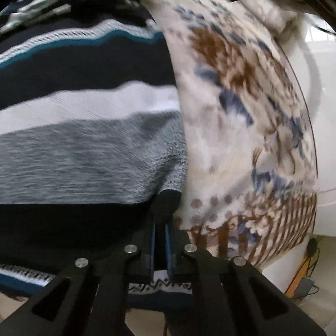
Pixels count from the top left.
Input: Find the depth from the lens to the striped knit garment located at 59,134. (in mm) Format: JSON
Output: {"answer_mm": 100}
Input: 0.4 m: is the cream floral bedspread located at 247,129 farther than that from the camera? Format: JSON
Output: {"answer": false}
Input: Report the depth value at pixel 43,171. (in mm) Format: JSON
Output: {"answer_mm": 94}
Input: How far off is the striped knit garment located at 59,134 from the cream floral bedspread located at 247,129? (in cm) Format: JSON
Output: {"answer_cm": 19.9}
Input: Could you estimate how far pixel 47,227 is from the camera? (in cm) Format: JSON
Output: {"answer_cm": 9.1}
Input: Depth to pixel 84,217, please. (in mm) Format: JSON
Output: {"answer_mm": 102}
